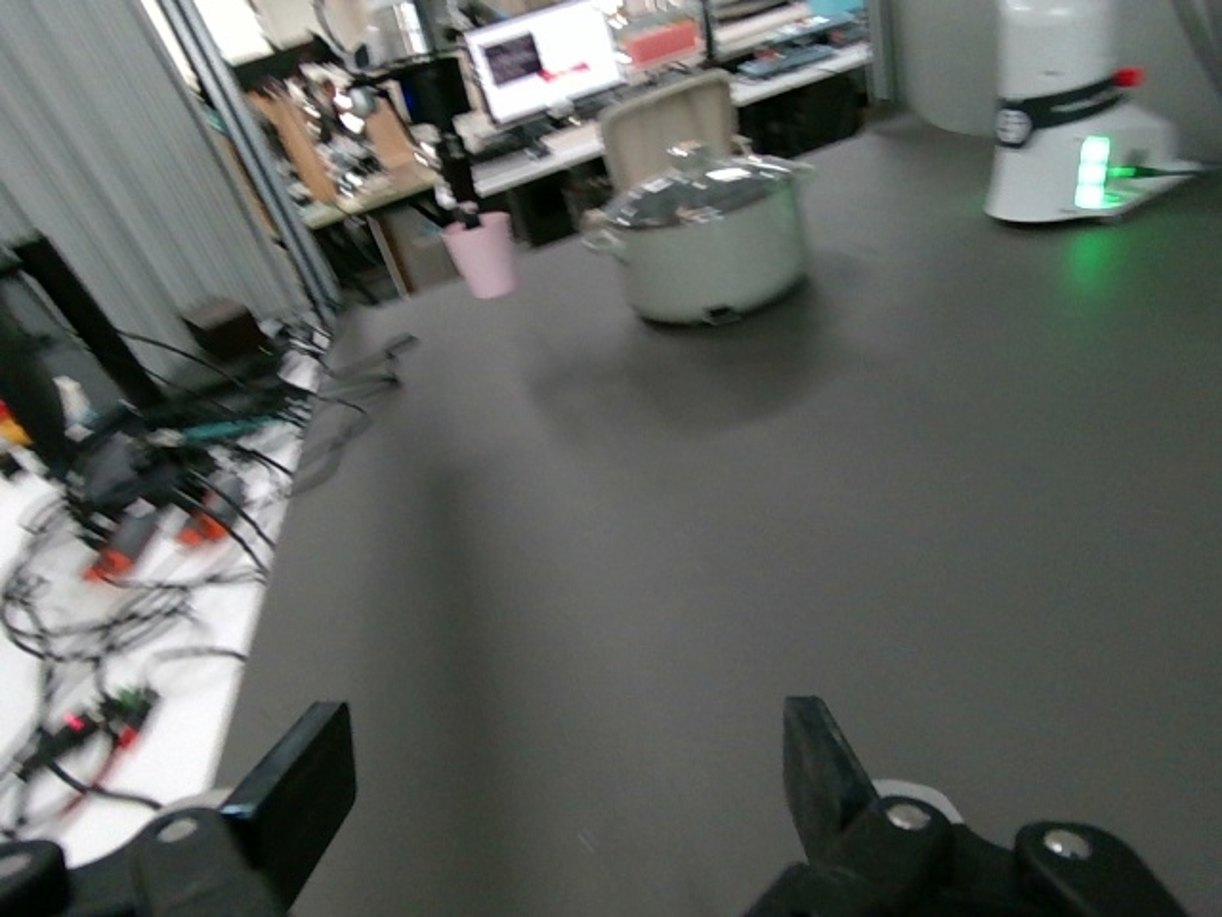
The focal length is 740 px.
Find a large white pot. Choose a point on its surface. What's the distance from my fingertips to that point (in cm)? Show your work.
Where the fingertips would meet: pixel (570, 746), depth ≈ 16.4 cm
Large white pot: pixel (707, 239), depth ≈ 84.3 cm
Forward = object depth − fingertip depth = 84.3 − 16.4 = 67.9 cm
Right of the fingertips ≈ 11.3 cm
Down from the fingertips ≈ -32.1 cm
Distance = √(forward² + right² + down²) = √(67.9² + 11.3² + (-32.1)²) = 76.0 cm
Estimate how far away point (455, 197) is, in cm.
79.6
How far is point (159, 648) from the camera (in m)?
0.680
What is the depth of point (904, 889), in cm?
9.0
